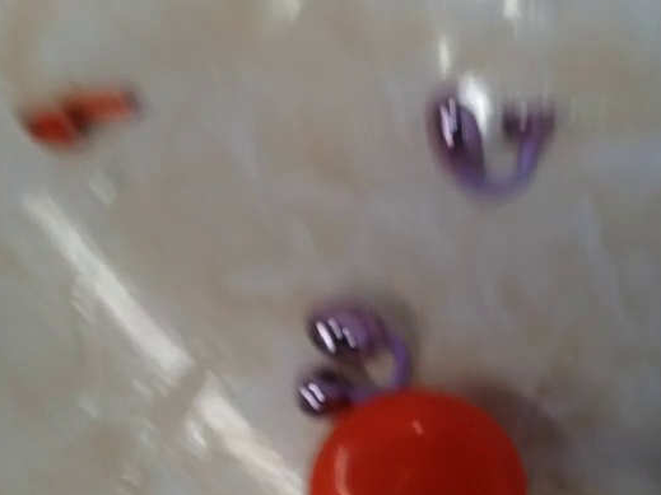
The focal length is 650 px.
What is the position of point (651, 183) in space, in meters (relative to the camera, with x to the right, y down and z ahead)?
(0.077, -0.015, 0.145)

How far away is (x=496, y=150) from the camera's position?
15.4 centimetres

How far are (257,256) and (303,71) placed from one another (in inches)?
1.97

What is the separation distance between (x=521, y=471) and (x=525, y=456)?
11 millimetres

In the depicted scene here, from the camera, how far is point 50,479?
18.0 cm

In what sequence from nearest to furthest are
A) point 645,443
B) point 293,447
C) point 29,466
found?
1. point 645,443
2. point 293,447
3. point 29,466

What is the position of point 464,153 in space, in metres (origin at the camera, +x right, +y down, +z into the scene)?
(0.032, -0.023, 0.153)

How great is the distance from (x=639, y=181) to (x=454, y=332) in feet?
0.190

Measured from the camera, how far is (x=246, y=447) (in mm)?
165

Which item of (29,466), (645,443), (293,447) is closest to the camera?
(645,443)

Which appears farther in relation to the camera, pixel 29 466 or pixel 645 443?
pixel 29 466

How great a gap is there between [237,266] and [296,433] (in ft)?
0.150

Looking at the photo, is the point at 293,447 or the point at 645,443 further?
the point at 293,447

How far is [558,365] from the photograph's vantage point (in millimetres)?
147

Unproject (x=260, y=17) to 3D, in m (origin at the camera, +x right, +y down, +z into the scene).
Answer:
(-0.019, -0.063, 0.174)

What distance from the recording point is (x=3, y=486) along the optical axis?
0.184 m

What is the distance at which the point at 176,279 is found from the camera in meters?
0.173

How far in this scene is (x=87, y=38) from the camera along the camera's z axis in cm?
18.8

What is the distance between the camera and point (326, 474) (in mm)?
144

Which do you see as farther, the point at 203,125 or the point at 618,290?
the point at 203,125

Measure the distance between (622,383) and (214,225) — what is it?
110mm

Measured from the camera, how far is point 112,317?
17.8cm

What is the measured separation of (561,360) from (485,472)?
0.033m
